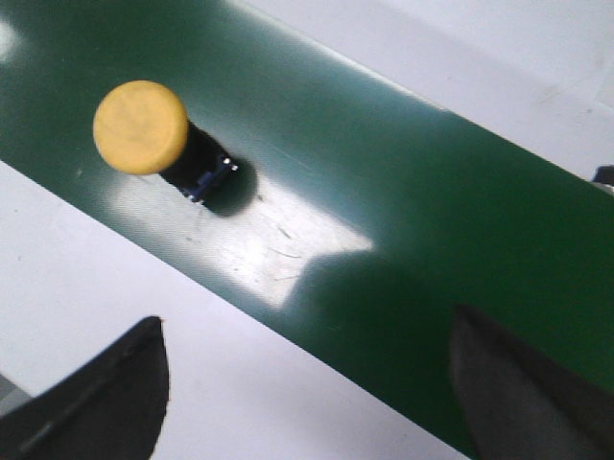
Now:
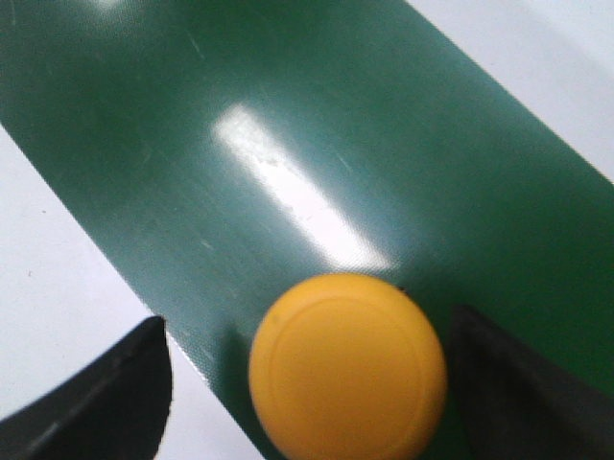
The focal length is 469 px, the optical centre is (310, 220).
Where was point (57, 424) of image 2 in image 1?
on the gripper
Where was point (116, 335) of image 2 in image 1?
[101, 281]
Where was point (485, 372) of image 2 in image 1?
on the gripper
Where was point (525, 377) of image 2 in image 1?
on the gripper
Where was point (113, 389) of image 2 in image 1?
on the gripper
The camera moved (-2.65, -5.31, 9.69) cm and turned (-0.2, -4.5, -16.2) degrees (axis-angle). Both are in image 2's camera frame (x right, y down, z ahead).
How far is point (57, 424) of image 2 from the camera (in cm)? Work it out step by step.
In image 1: it moves with the camera, so can't triangulate
Depth by eye ≈ 7.1 cm
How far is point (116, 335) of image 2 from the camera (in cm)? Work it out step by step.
In image 1: (101, 281)
Lens distortion: small
Corrected for the turn = (101, 281) rotated by (0.2, 4.5, 16.2) degrees = (135, 224)
Parallax in y = 224 - 335 = -111 px
Pixels from centre = 224 - 220 = 4 px
Depth = (focal length × move down - pixels from centre × move ahead) / parallax = (469 × (-5.31) - 4 × 9.69) / (-111) = (-2490.39 - 38.76) / (-111) = -2529.15 / (-111) = 22.8 cm
